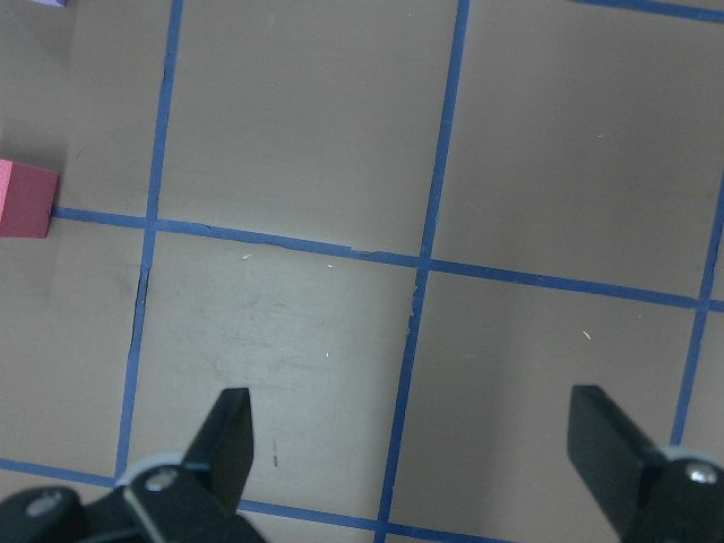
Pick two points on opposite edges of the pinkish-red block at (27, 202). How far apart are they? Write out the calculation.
Real size ≈ 5.8 cm
Edge pixels: (27, 236), (29, 166)
Size in pixels = √((29 − 27)² + (236 − 166)²) = 70 px
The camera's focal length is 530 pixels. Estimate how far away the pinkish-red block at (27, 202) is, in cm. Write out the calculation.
Depth = focal length × real size ÷ size in pixels = 530 × 5.8 ÷ 70 = 43.9 cm
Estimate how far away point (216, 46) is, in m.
0.448
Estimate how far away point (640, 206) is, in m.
0.446
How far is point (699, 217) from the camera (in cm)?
44.5
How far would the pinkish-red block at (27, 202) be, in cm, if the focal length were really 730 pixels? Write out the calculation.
Depth = focal length × real size ÷ size in pixels = 730 × 5.8 ÷ 70 = 60.5 cm
